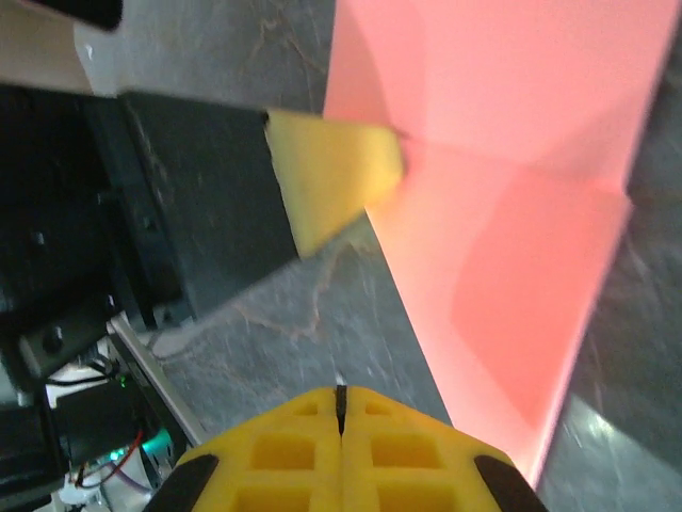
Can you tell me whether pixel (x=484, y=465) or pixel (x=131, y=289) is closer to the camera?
Pixel (x=484, y=465).

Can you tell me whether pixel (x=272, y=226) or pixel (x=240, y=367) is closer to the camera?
Pixel (x=272, y=226).

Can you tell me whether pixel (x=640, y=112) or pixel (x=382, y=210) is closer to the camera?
Pixel (x=640, y=112).

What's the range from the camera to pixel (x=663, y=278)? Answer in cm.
Approximately 7.8 cm.

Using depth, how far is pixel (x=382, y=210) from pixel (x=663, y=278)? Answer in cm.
Approximately 7.4 cm.

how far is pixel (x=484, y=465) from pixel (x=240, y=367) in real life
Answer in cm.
Approximately 18.5 cm.

